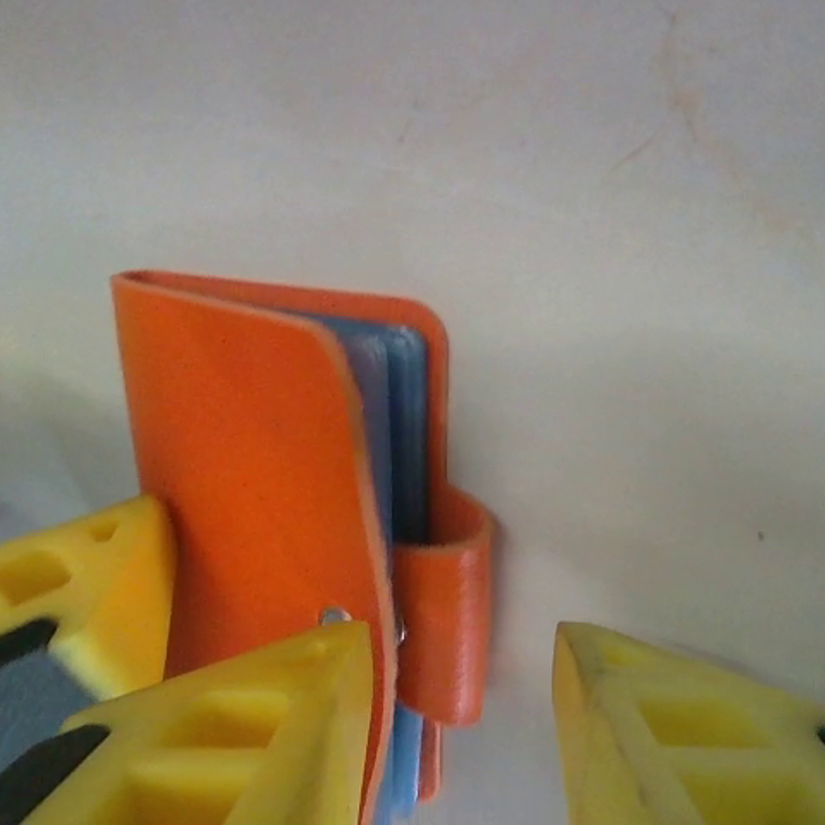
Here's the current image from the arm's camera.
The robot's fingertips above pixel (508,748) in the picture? yes
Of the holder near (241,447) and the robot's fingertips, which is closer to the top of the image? the holder near (241,447)
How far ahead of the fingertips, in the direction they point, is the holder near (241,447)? 2.8 centimeters
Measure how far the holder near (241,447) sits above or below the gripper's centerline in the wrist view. up by 1.7 centimeters
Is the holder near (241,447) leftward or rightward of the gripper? left
